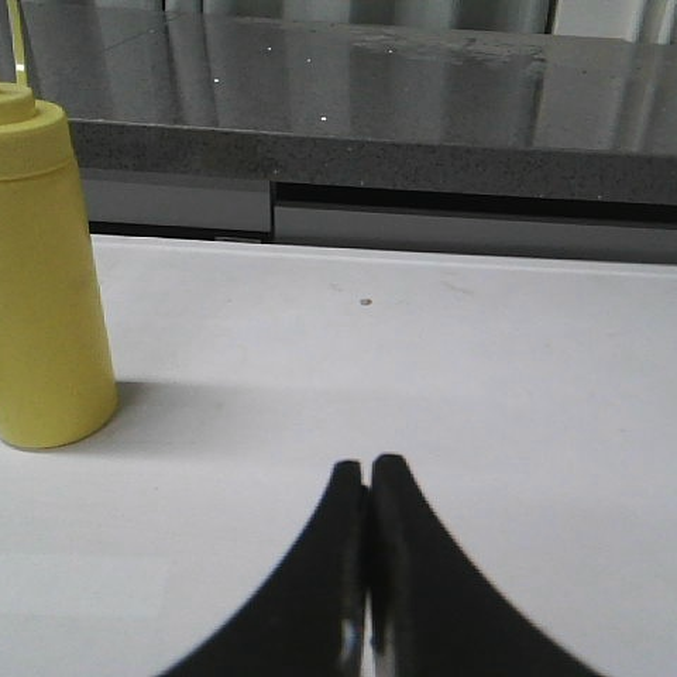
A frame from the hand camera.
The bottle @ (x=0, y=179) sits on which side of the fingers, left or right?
left
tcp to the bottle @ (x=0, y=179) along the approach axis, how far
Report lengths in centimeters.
18.9
